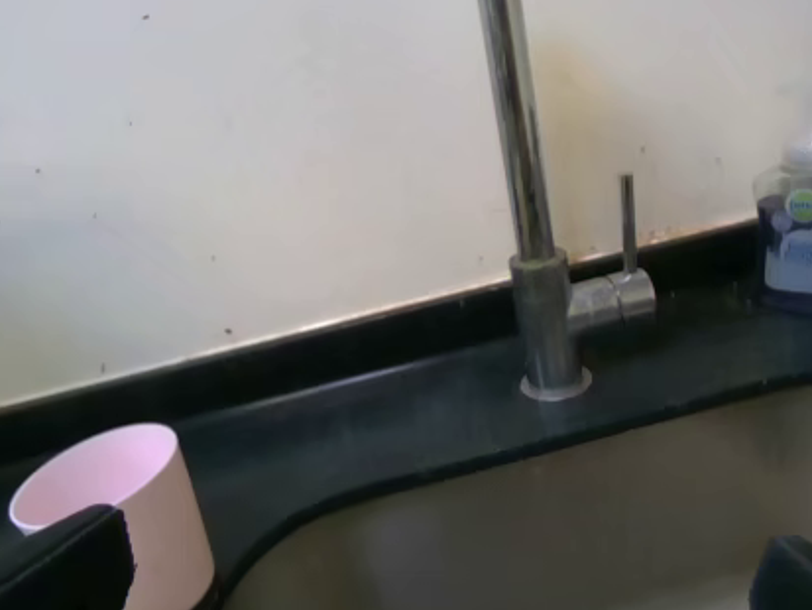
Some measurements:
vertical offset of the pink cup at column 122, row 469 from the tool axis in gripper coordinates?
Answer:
down by 14.8 centimetres
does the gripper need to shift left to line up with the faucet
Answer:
no
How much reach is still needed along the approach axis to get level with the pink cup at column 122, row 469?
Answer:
18.9 centimetres
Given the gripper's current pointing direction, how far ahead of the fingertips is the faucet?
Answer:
30.8 centimetres
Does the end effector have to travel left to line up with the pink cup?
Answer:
yes
